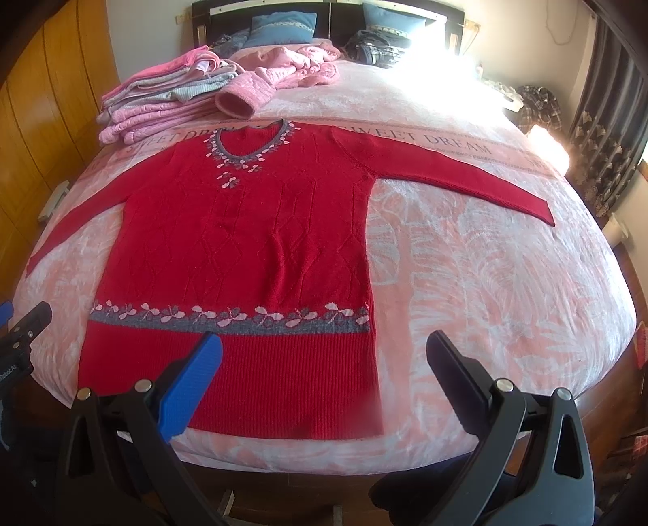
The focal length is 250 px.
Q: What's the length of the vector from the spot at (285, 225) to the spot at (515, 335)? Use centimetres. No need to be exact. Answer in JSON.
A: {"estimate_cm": 34}
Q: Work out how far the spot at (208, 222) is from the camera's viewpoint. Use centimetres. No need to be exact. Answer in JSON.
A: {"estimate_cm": 32}
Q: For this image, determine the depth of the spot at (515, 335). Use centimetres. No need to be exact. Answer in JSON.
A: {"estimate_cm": 24}
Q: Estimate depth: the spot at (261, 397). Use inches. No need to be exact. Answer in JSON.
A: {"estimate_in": 8}
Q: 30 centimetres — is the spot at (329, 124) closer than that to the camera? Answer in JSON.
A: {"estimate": false}
